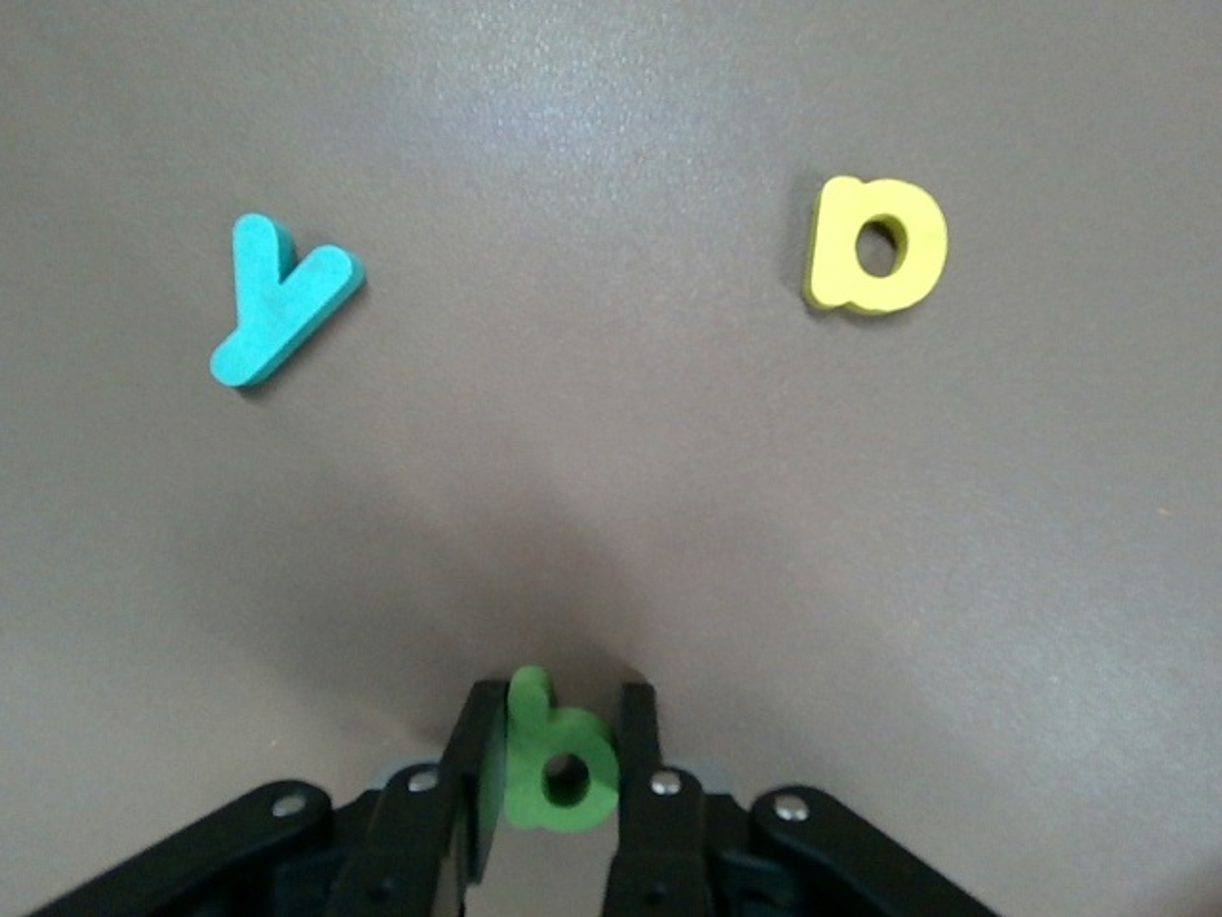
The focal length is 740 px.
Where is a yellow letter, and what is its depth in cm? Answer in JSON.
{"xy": [902, 209], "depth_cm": 14.0}
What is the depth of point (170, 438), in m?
0.150
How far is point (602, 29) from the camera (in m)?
0.143
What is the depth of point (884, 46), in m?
0.144
